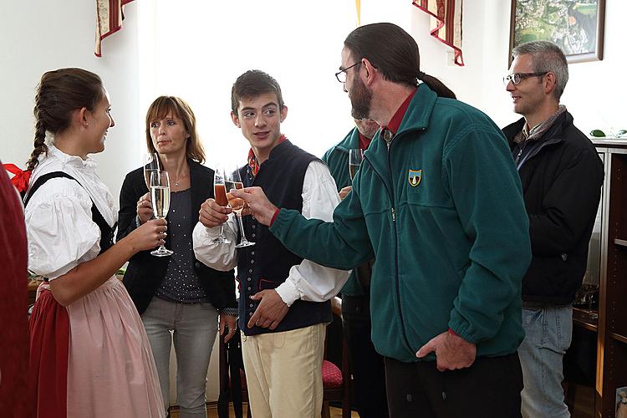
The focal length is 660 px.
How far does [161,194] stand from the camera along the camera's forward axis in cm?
193

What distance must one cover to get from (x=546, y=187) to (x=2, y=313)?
7.04 feet

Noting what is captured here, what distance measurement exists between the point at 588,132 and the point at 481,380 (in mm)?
2172

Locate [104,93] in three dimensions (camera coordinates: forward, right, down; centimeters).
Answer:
(202, -64, -35)

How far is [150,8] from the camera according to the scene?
12.4 ft

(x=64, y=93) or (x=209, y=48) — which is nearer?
(x=64, y=93)

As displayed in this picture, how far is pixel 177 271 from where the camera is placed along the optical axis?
2.65 m

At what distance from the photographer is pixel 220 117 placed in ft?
13.0

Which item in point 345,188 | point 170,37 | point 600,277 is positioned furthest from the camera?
point 170,37

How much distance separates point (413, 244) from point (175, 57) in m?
2.74

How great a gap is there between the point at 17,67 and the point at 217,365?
6.44ft

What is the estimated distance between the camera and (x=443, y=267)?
1.52 m

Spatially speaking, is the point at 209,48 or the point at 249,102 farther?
the point at 209,48

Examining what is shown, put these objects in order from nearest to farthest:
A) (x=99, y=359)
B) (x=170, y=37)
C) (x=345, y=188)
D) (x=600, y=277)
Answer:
(x=99, y=359), (x=345, y=188), (x=600, y=277), (x=170, y=37)

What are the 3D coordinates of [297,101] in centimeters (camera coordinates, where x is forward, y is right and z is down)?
(416, -10, -68)

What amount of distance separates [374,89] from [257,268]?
2.48 ft

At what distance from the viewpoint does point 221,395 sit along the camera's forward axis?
2.79m

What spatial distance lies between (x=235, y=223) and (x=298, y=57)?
84.7 inches

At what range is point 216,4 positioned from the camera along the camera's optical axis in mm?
3949

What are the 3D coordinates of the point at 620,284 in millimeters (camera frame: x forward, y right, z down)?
(2814, 1314, 324)

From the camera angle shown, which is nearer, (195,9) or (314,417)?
(314,417)

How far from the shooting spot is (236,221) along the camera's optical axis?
2.19 metres

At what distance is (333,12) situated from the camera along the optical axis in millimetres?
4172
